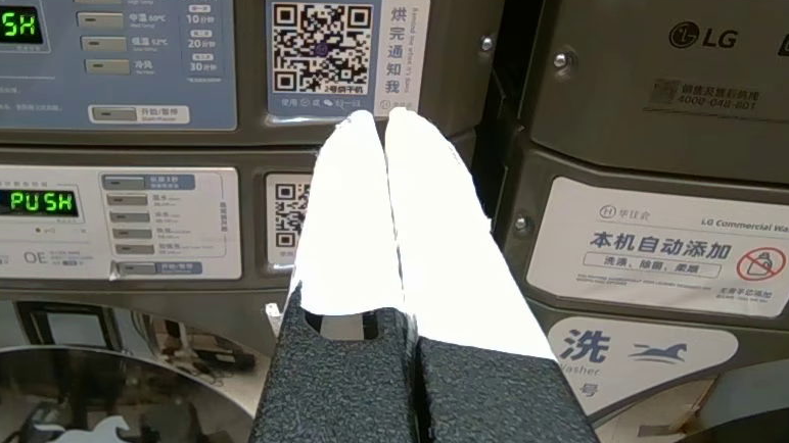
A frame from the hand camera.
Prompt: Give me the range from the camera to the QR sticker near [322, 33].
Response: 0.409 meters

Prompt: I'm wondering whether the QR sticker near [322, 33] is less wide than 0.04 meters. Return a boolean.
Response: False

